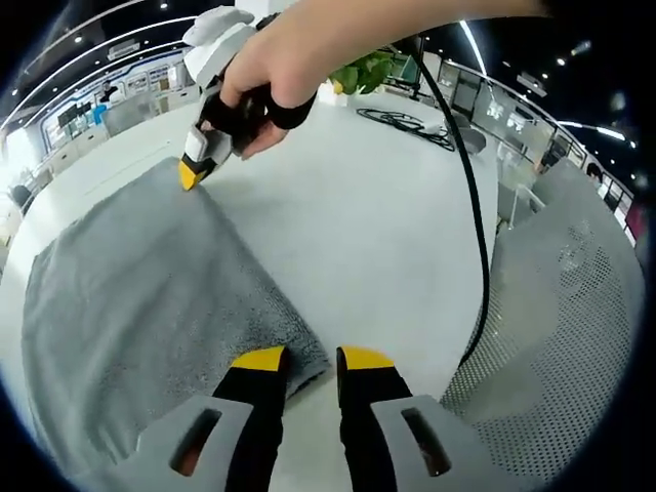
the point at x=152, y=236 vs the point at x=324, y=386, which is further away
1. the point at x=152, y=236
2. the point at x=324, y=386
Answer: 1
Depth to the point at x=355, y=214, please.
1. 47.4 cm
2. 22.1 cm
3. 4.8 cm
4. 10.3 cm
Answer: 2
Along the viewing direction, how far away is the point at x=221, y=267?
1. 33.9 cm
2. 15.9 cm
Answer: 2
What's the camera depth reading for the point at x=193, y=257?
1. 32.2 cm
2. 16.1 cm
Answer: 2
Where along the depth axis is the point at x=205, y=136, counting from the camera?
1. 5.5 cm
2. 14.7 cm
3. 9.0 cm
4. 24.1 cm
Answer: 2
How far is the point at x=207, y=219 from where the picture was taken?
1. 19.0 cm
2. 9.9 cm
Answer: 1
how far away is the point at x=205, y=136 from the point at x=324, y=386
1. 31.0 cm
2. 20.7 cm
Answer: 2
